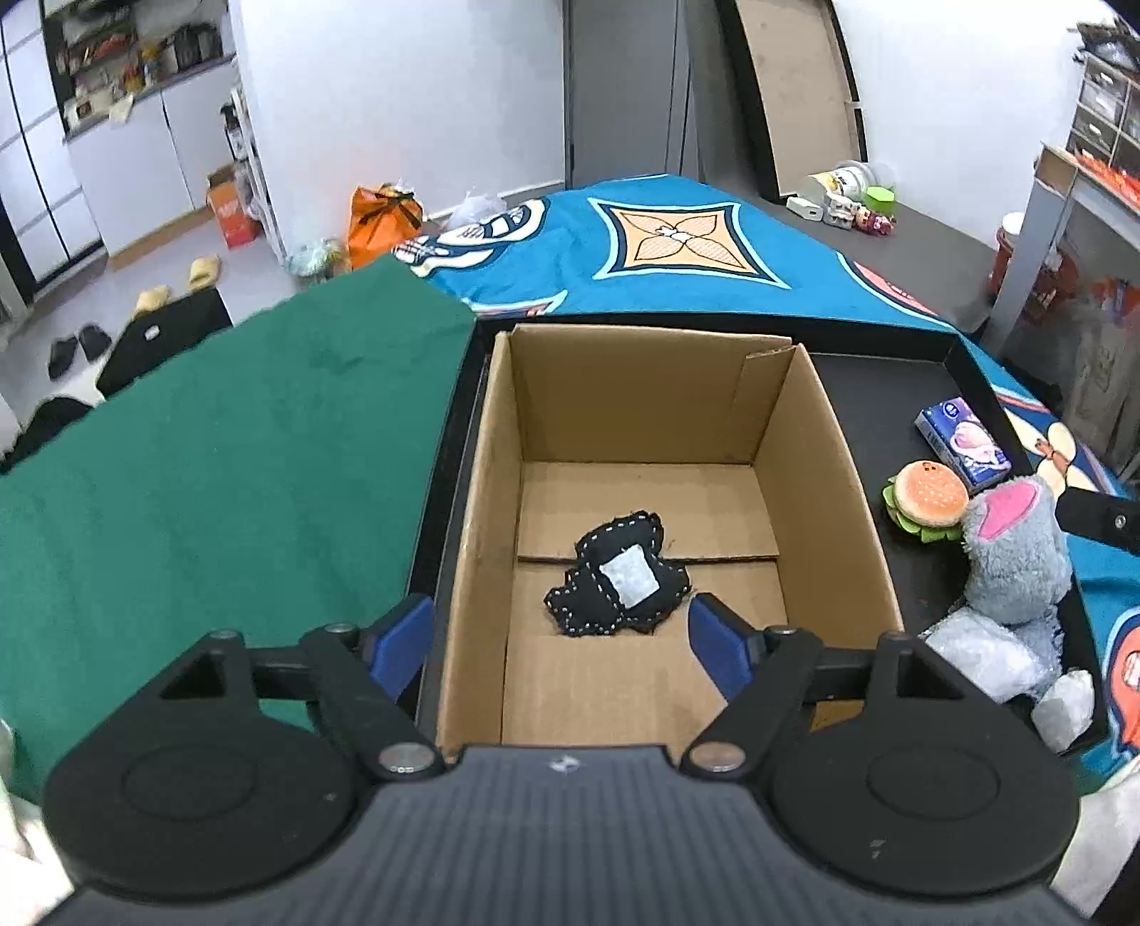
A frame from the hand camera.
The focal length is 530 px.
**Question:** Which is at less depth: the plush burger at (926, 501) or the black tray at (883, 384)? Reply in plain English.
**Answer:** Looking at the plush burger at (926, 501) and the black tray at (883, 384), what sits nearer the lens is the plush burger.

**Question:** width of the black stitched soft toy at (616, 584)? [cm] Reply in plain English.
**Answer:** In reality, the black stitched soft toy at (616, 584) is 5.8 cm wide.

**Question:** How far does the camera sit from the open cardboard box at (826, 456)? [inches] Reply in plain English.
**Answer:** From the lens, the open cardboard box at (826, 456) is about 8.3 in away.

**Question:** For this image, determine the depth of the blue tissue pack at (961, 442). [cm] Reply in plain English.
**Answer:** The depth of the blue tissue pack at (961, 442) is 28.9 cm.

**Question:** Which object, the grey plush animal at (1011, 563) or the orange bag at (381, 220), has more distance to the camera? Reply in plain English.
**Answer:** Of the two, the grey plush animal at (1011, 563) and the orange bag at (381, 220), the farther is the orange bag.

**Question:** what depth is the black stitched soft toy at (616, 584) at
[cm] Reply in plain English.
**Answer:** The estimated depth of the black stitched soft toy at (616, 584) from the camera is 24.0 cm.

